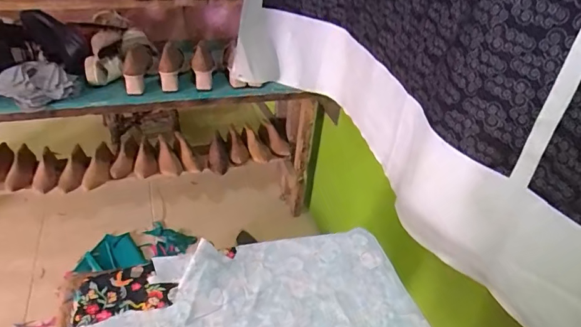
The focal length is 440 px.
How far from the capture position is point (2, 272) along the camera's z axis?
150.2cm

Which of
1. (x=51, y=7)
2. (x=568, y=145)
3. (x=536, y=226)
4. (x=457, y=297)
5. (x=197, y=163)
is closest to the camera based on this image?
(x=568, y=145)

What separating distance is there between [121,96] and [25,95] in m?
0.237

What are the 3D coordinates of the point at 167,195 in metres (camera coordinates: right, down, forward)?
(-0.460, 0.118, 1.642)

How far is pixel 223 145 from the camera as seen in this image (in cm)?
155.8

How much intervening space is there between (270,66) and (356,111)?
31.2cm

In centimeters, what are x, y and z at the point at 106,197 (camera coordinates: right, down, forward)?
(-65.2, 11.9, 156.0)

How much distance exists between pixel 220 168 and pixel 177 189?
0.184m

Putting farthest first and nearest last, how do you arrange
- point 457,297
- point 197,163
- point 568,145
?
point 197,163
point 457,297
point 568,145

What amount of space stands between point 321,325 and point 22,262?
4.337 feet

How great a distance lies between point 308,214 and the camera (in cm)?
177.1

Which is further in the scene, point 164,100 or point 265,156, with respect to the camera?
point 265,156

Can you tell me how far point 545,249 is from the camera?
0.691 metres

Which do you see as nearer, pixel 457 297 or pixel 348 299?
pixel 348 299

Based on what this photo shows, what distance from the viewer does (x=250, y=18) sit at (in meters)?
1.290

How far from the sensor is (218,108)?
212.2cm

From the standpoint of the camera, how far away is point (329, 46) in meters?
1.308

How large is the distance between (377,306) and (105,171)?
1.171 metres

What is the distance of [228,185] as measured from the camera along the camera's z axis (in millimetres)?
1701

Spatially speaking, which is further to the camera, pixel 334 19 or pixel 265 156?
pixel 265 156

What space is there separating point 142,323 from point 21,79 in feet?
2.856

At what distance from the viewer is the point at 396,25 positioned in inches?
39.48

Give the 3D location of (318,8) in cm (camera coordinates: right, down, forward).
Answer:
(8.1, -45.3, 128.4)
